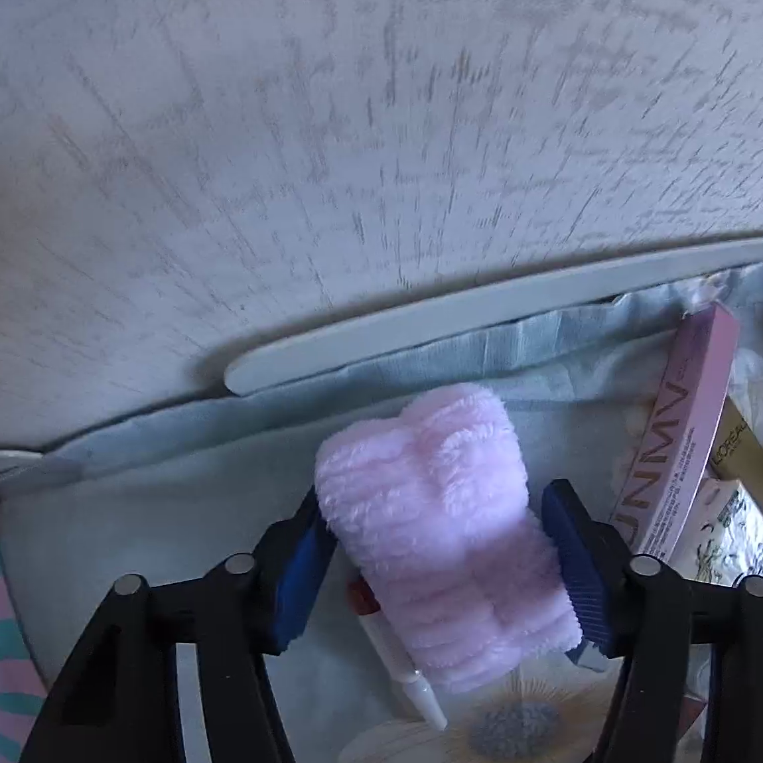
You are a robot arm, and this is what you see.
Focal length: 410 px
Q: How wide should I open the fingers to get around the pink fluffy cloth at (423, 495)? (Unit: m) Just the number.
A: 0.045
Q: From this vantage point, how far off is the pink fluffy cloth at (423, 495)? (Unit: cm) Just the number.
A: 9.4
